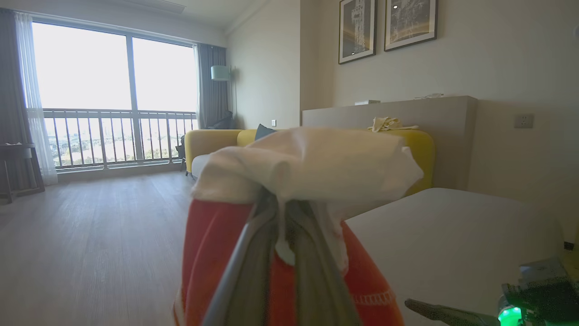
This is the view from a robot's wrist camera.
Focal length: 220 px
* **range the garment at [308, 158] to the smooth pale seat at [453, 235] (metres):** 0.7
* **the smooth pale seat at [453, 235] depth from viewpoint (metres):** 0.6
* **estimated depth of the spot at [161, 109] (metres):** 3.3
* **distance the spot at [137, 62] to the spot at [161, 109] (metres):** 0.7
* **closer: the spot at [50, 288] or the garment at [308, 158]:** garment at [308, 158]
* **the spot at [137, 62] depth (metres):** 3.0
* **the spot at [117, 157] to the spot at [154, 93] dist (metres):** 1.0
